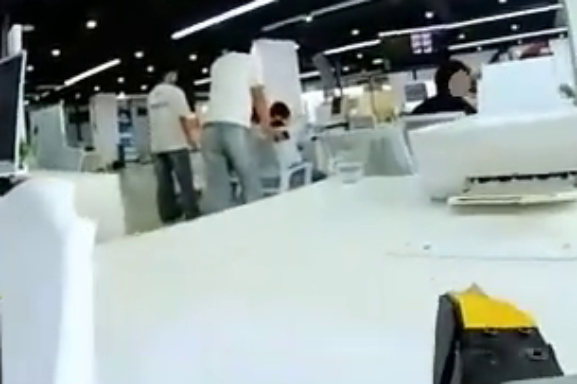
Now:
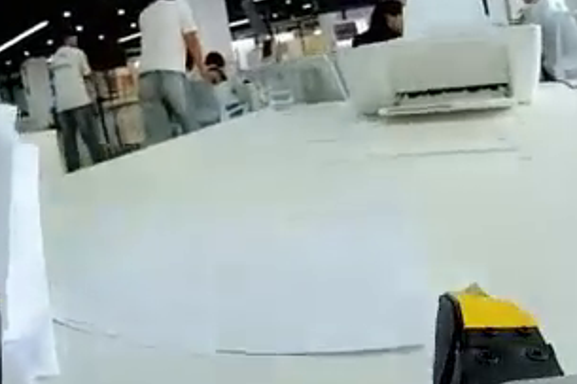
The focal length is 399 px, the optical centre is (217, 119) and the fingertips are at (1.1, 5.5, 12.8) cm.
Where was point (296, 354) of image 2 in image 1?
out of view
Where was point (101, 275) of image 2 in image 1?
[145, 378]
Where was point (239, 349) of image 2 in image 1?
out of view
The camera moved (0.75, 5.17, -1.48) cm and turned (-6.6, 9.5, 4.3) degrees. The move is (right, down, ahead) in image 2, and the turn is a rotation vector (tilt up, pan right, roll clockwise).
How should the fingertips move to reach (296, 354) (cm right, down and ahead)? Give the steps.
Same point in image 1: out of view, so can't triangulate
Estimated depth: about 16.2 cm
Right of the camera: about 3.7 cm
Down from the camera: about 11.1 cm
From the fingertips = (right, down, depth) - fingertips = (3.7, 11.1, 16.2) - (1.1, 5.5, 12.8) = (2.6, 5.6, 3.4) cm
If I closed now, would that point be between the fingertips? no
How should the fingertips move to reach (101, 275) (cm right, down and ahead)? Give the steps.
Same point in image 1: (145, 378)
Lens distortion: too large to triangulate
Estimated depth: about 28.3 cm
Right of the camera: about -9.0 cm
Down from the camera: about 12.1 cm
From the fingertips = (right, down, depth) - fingertips = (-9.0, 12.1, 28.3) - (1.1, 5.5, 12.8) = (-10.1, 6.6, 15.5) cm
If I closed now, would that point be between the fingertips? no
